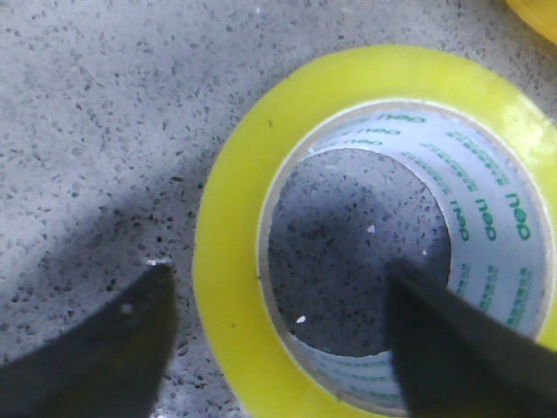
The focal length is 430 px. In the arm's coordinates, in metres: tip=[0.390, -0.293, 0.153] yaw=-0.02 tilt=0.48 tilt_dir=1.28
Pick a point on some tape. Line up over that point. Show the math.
Tape: at (428, 109)
Where the gripper would land: (277, 313)
Error right in the image: about 0.035 m
Error up in the image: about 0.056 m
Image right, in the arm's axes = (cos(yaw), sin(yaw)) = (cos(-0.02), sin(-0.02)) = (1.000, -0.020)
Image up, in the arm's axes = (-sin(yaw), cos(yaw)) = (0.020, 1.000)
Move = error right * image right + error up * image up = 0.035 * (1.000, -0.020) + 0.056 * (0.020, 1.000) = (0.036, 0.055) m
Goal = tip + move = (0.390, -0.293) + (0.036, 0.055) = (0.426, -0.238) m
Distance to move = sqrt(0.036^2 + 0.055^2) = 0.066 m
Lined up before moving (within 0.02 m)? 0.066 >= 0.02, so no
